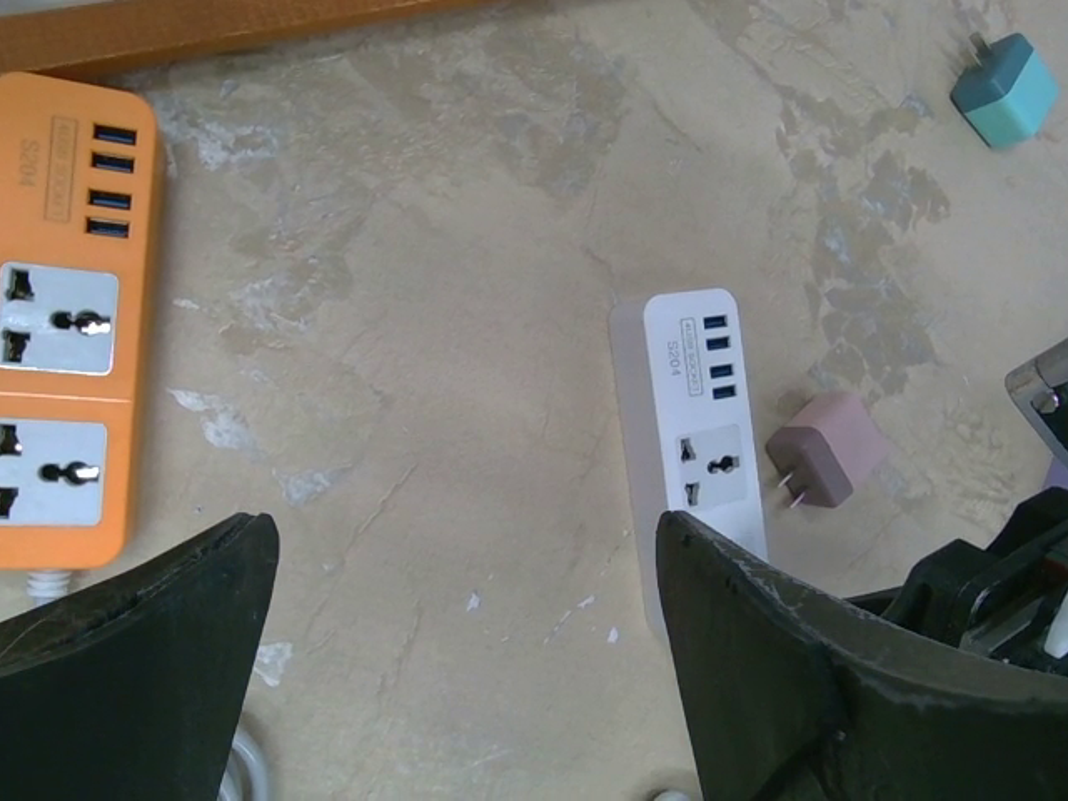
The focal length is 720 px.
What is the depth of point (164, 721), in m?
0.10
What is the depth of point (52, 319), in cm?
23.0
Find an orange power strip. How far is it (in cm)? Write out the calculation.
Position in the image: (75, 162)
Edge pixels: (39, 569), (80, 84)
Size in pixels = sqrt((80 - 39)**2 + (569 - 84)**2) = 487 px
Real size ~ 15.7 cm
Distance from the camera = focal length * real size / size in pixels = 720 * 15.7 / 487 = 23.2 cm
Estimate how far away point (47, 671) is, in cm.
7.3
